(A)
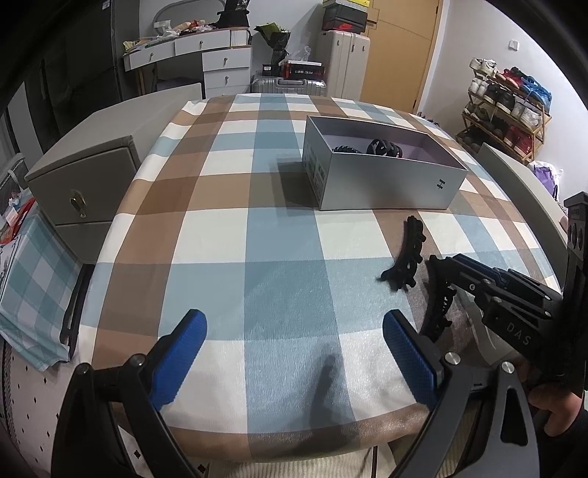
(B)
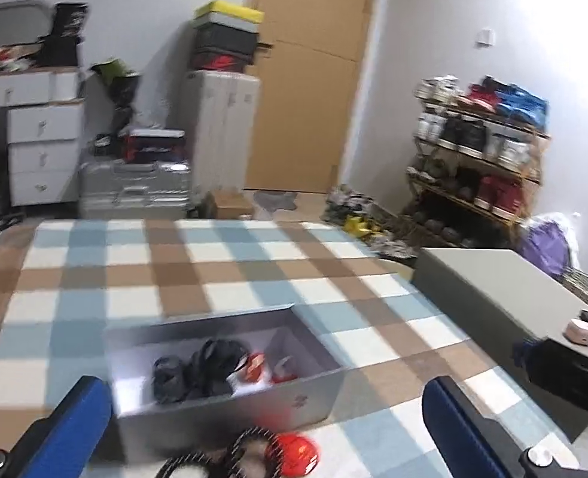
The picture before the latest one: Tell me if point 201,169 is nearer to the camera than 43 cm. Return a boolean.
True
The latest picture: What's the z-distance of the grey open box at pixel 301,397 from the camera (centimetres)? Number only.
26.7
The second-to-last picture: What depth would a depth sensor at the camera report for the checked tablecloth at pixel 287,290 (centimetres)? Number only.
16.3
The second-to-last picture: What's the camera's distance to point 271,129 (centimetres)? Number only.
33.4
